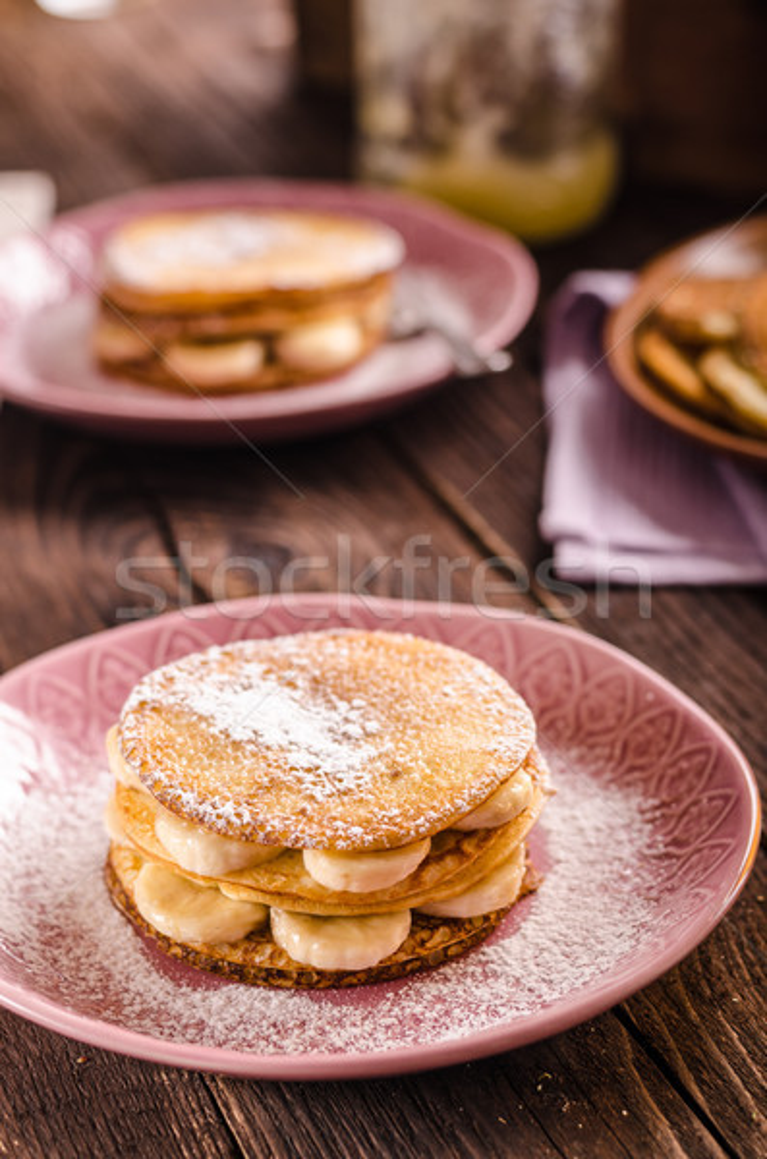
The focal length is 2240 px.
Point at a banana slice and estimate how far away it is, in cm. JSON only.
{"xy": [339, 939], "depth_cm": 51.7}
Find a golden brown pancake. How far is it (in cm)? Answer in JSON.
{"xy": [323, 804], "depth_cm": 51.0}
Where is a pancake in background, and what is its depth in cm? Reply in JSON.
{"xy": [244, 298], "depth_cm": 80.8}
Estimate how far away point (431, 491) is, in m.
0.789
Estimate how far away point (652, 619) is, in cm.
70.2
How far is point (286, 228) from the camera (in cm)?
87.5
